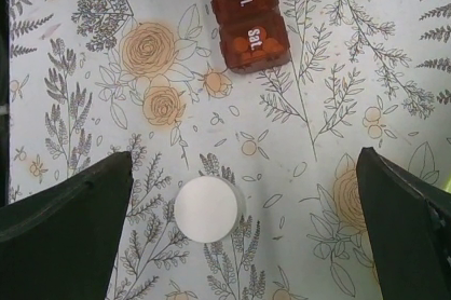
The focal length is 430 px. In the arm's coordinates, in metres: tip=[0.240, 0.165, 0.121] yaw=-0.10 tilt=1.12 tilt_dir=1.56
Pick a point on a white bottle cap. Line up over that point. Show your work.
White bottle cap: pixel (206, 206)
Going straight down, the gripper lands at: (277, 183)
Offset right in the picture ≈ -0.041 m
Offset up in the picture ≈ -0.014 m
Picture right, in the arm's axes = (cos(yaw), sin(yaw)) = (cos(-0.10), sin(-0.10)) = (0.995, -0.100)
Picture up, in the arm's axes = (-sin(yaw), cos(yaw)) = (0.100, 0.995)
Move = offset right × picture right + offset up × picture up = -0.041 × (0.995, -0.100) + (-0.014) × (0.100, 0.995) = (-0.042, -0.010) m
Goal = tip + move = (0.240, 0.165) + (-0.042, -0.010) = (0.198, 0.155) m
Distance to move = √((-0.042)² + (-0.010)²) = 0.043 m
Lined up to begin with (within 0.02 m)? 0.043 ≥ 0.02, so no
